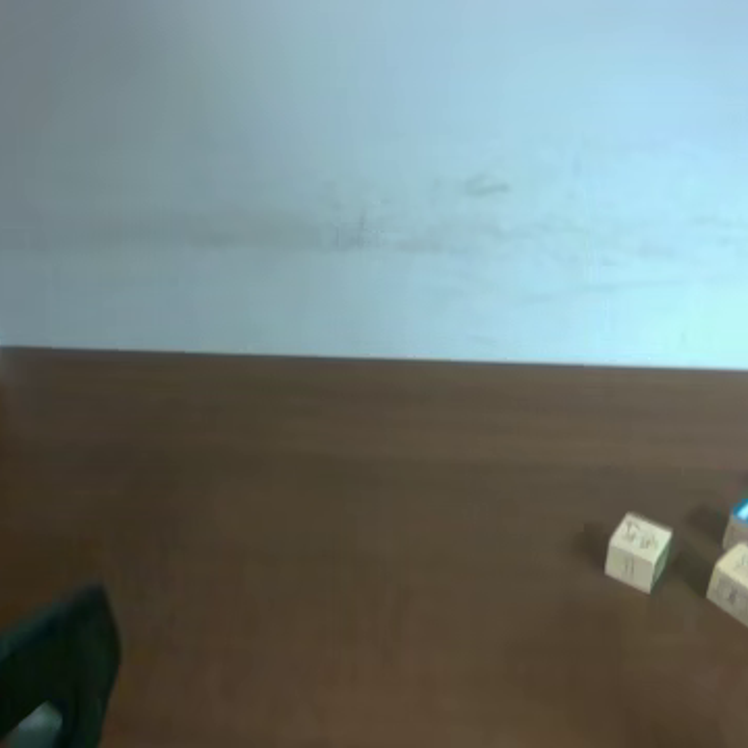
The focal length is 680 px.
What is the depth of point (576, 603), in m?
0.419
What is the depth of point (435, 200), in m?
0.581
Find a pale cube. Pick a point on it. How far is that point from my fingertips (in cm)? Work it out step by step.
Where the fingertips would meet: pixel (445, 614), depth ≈ 9.5 cm
Pale cube: pixel (643, 539), depth ≈ 42.3 cm
Forward = object depth - fingertip depth = 42.3 - 9.5 = 32.8 cm
Right of the fingertips ≈ 12.1 cm
Down from the fingertips ≈ 6.9 cm
Distance = √(forward² + right² + down²) = √(32.8² + 12.1² + 6.9²) = 35.6 cm
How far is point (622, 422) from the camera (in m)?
0.575
